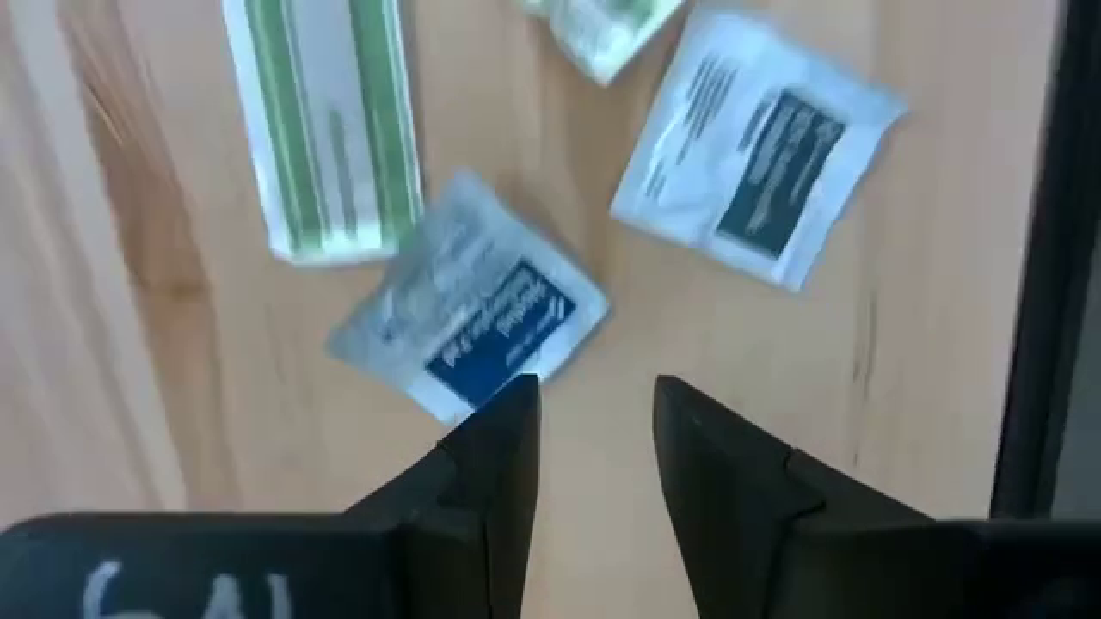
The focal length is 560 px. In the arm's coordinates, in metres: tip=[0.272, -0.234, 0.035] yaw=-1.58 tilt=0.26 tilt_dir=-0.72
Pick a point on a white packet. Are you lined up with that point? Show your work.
White packet: at (766, 126)
Where the gripper would land: (570, 368)
Error right in the image ≈ 0.047 m
Error up in the image ≈ 0.060 m
Image right, in the arm's axes = (cos(yaw), sin(yaw)) = (cos(-1.58), sin(-1.58)) = (-0.009, -1.000)
Image up, in the arm's axes = (-sin(yaw), cos(yaw)) = (1.000, -0.009)
Move = error right * image right + error up * image up = 0.047 * (-0.009, -1.000) + 0.060 * (1.000, -0.009) = (0.060, -0.048) m
Target = tip + move = (0.272, -0.234) + (0.060, -0.048) = (0.332, -0.282) m
Length of the move = sqrt(0.060^2 + (-0.048)^2) = 0.077 m
Lined up (within 0.02 m)? 0.077 >= 0.02, so no
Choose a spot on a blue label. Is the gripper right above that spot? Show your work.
Blue label: at (522, 315)
Where the gripper would land: (570, 368)
Error right in the image ≈ -0.012 m
Error up in the image ≈ 0.014 m
Image right, in the arm's axes = (cos(yaw), sin(yaw)) = (cos(-1.58), sin(-1.58)) = (-0.009, -1.000)
Image up, in the arm's axes = (-sin(yaw), cos(yaw)) = (1.000, -0.009)
Move = error right * image right + error up * image up = -0.012 * (-0.009, -1.000) + 0.014 * (1.000, -0.009) = (0.014, 0.012) m
Target = tip + move = (0.272, -0.234) + (0.014, 0.012) = (0.286, -0.222) m
Length of the move = sqrt(0.014^2 + 0.012^2) = 0.018 m
Lined up (within 0.02 m)? 0.018 < 0.02, so yes
